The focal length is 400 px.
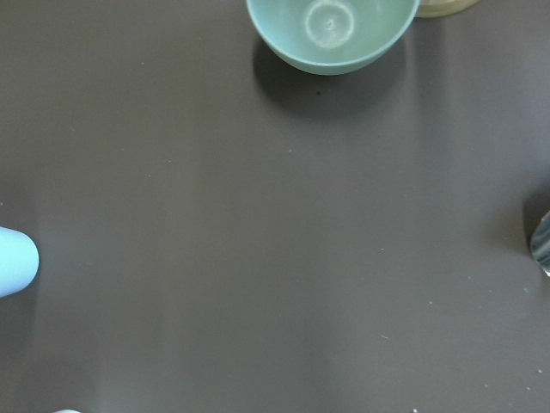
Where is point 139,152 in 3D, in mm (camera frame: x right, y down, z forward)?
(-126, -48, 367)

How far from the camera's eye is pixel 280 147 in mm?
352

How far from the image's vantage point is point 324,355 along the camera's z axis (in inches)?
12.91

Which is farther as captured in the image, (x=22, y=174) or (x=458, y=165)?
(x=22, y=174)

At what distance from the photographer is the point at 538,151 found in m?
0.33

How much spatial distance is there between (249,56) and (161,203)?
157 mm

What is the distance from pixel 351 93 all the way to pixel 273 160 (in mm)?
91

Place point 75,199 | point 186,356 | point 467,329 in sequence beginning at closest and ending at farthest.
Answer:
point 467,329, point 186,356, point 75,199

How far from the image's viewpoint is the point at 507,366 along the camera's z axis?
0.31 m

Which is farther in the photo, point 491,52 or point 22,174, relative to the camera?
point 22,174

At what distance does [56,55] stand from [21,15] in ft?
0.20

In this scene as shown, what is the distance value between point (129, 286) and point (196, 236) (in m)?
0.07

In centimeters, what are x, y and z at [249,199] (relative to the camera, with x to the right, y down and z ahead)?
(-2.3, -0.5, 35.0)

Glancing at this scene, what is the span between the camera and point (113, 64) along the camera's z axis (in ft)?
1.25

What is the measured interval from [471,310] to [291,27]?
0.29 meters

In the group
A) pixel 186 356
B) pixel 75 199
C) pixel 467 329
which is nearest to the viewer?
pixel 467 329

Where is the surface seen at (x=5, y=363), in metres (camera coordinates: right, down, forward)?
(-0.245, 0.143, 0.358)

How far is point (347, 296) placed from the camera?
1.087 ft

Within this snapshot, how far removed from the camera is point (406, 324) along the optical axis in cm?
32.4

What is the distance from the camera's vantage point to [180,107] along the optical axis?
368 mm

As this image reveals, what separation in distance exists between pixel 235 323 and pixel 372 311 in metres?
0.12

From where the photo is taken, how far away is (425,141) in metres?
0.34
